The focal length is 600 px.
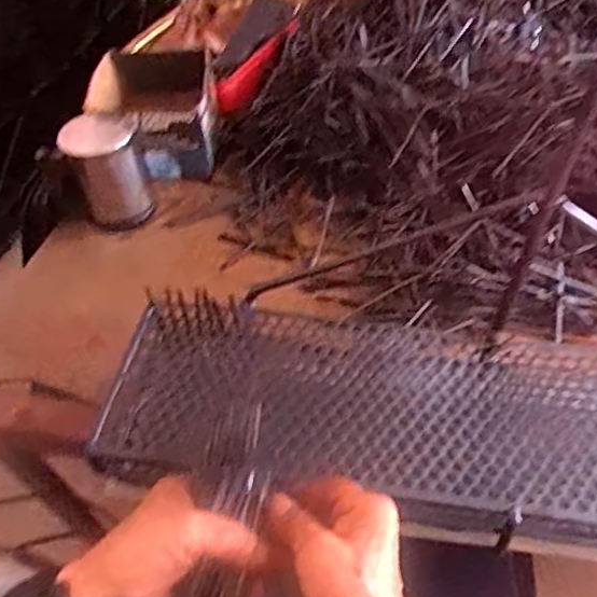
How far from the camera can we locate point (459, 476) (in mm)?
427

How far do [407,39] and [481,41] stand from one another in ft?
0.313

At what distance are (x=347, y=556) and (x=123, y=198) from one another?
0.510 meters

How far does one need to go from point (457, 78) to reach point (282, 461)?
20.58 inches

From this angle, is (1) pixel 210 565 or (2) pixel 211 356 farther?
(2) pixel 211 356

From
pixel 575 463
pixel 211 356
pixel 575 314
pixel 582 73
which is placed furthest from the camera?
pixel 582 73

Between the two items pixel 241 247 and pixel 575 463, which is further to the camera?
pixel 241 247

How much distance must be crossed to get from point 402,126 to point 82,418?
0.471 m

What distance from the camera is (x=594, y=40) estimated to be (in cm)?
82.2

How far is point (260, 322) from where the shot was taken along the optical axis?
1.697ft

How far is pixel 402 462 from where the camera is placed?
0.432 meters

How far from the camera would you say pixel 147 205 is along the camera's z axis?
719mm

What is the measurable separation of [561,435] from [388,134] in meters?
0.405

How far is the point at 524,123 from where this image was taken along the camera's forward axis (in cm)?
67.4

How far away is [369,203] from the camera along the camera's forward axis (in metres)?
0.705

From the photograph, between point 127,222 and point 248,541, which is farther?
point 127,222

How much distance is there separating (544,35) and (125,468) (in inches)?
30.13

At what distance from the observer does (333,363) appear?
1.620 feet

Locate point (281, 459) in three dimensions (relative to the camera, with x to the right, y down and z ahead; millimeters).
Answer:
(-12, 115, 435)

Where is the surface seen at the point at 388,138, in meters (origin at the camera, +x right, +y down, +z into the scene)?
(0.106, -0.189, 0.703)

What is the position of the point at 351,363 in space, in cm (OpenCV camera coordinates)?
(4.3, 5.3, 49.0)

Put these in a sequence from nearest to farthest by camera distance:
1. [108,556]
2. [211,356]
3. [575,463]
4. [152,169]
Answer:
1. [108,556]
2. [575,463]
3. [211,356]
4. [152,169]

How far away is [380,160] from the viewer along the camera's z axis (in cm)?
70.5
